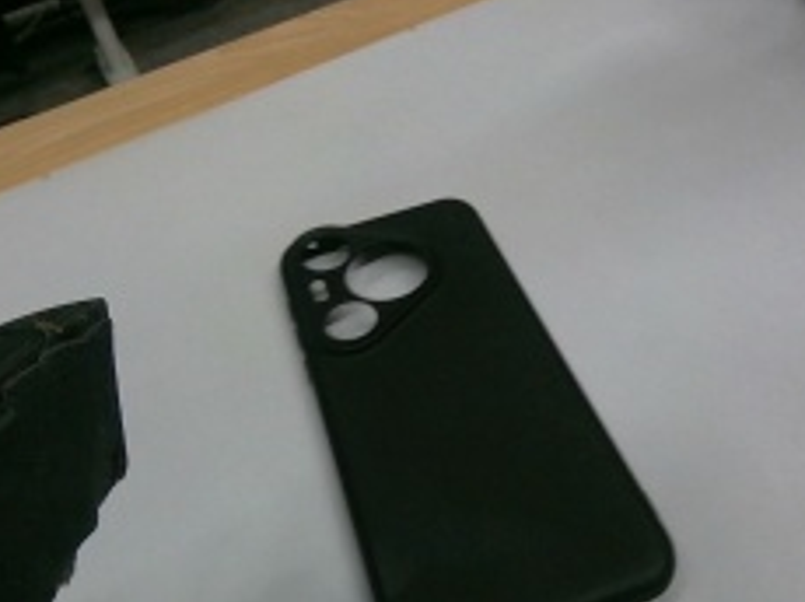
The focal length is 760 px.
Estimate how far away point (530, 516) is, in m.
0.20
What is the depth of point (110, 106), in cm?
41.6
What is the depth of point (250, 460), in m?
0.23
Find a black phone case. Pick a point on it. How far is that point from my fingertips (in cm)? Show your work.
Where the fingertips would meet: pixel (493, 349), depth ≈ 11.2 cm
Black phone case: pixel (470, 425), depth ≈ 22.1 cm
Ahead = object depth - fingertip depth = 22.1 - 11.2 = 10.9 cm
Right of the fingertips ≈ 0.4 cm
Down from the fingertips ≈ 2.9 cm
Distance = √(ahead² + right² + down²) = √(10.9² + 0.4² + 2.9²) = 11.3 cm
